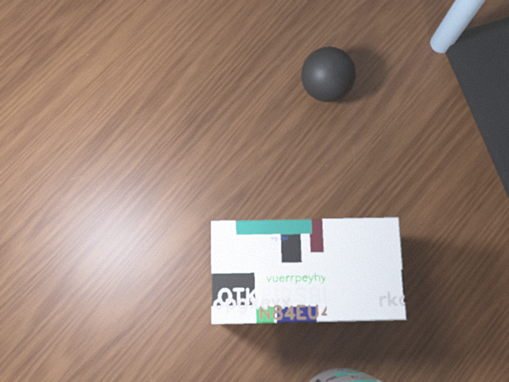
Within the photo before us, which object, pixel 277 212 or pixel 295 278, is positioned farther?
pixel 277 212

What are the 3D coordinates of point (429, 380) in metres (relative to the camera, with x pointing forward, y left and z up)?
(0.428, -0.128, -0.139)

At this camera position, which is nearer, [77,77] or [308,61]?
[308,61]

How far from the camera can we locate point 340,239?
377 mm

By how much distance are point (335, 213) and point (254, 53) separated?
0.488 feet

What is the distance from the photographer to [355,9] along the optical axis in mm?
494

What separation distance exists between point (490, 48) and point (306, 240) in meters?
0.236

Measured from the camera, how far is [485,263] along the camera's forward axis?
44.7 centimetres

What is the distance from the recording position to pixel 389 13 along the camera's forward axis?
493 mm

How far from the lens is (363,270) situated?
1.224 ft

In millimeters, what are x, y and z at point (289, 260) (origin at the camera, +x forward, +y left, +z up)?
(374, -22, -45)

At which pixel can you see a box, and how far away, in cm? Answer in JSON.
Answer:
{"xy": [307, 270], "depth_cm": 37.3}

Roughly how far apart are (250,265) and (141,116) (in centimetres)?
17.1

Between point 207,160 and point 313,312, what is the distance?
15.8 cm

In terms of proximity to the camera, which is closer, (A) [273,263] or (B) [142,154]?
(A) [273,263]

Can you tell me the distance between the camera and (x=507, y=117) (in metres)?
0.460

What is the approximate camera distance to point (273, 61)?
48.3cm

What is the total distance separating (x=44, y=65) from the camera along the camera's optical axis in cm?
48.1
